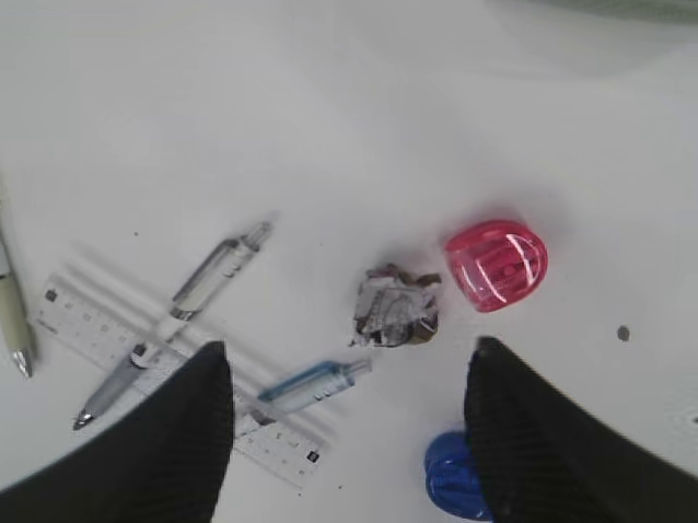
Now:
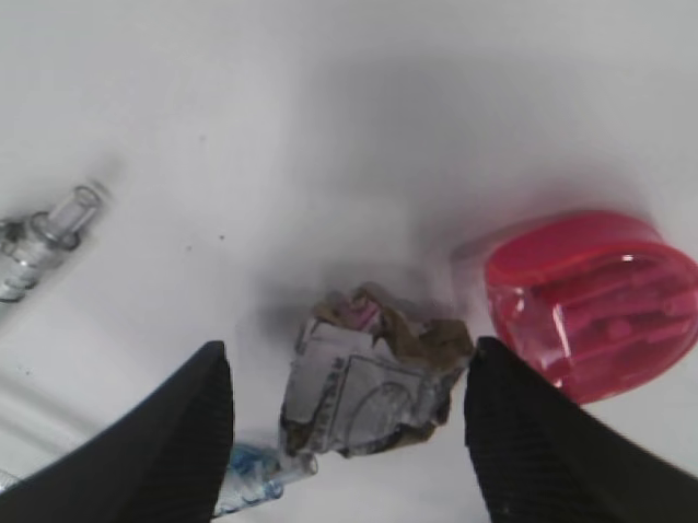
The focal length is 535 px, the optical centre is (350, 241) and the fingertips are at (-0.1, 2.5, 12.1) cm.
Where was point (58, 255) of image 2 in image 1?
[252, 253]
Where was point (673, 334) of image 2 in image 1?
[533, 271]
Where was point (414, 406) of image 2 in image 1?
[413, 304]
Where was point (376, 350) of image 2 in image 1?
[396, 283]
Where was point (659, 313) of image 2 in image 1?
[526, 262]
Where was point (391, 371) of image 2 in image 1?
[403, 290]
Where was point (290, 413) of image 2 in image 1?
[358, 315]
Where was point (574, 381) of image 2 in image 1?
[492, 299]
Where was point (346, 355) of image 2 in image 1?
[382, 288]
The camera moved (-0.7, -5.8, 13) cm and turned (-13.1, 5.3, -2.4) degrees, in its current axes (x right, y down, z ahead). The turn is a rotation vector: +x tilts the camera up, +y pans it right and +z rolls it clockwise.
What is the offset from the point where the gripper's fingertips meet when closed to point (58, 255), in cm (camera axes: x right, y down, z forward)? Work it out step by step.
Same point in image 1: (252, 253)
Lens distortion: small
With the camera's turn undone = (252, 253) rotated by (13.1, -5.3, 2.4) degrees = (199, 122)
Parallax in x = 199 − 58 = 141 px
Pixels from centre = 199 − 350 = -151 px
Depth = (focal length × move right − pixels from centre × move ahead) ÷ parallax = (535 × (-0.7) − (-151) × 13) ÷ 141 = (-374.5 − (-1963)) ÷ 141 = 1588.5 ÷ 141 = 11.3 cm
Right of the camera = (x − centre x) × depth ÷ focal length = (58 − 350) × 11.3 ÷ 535 = -6.2 cm
Down from the camera = (y − centre y) × depth ÷ focal length = (255 − 241) × 11.3 ÷ 535 = 0.3 cm
Offset = (right, down, depth) − fingertips = (-6.2, 0.3, 11.3) − (-0.1, 2.5, 12.1) = (-6.1, -2.2, -0.8) cm
If I closed now, would that point be between the fingertips? no
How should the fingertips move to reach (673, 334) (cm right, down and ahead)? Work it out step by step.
Same point in image 1: (533, 271)
Lens distortion: small
With the camera's turn undone = (533, 271) rotated by (13.1, -5.3, 2.4) degrees = (482, 155)
Parallax in x = 482 − 673 = -191 px
Pixels from centre = 482 − 350 = 132 px
Depth = (focal length × move right − pixels from centre × move ahead) ÷ parallax = (535 × (-0.7) − 132 × 13) ÷ (-191) = (-374.5 − 1716) ÷ (-191) = -2090.5 ÷ (-191) = 10.9 cm
Right of the camera = (x − centre x) × depth ÷ focal length = (673 − 350) × 10.9 ÷ 535 = 6.6 cm
Down from the camera = (y − centre y) × depth ÷ focal length = (334 − 241) × 10.9 ÷ 535 = 1.9 cm
Offset = (right, down, depth) − fingertips = (6.6, 1.9, 10.9) − (-0.1, 2.5, 12.1) = (6.7, -0.6, -1.2) cm
If I closed now, would that point be between the fingertips? no
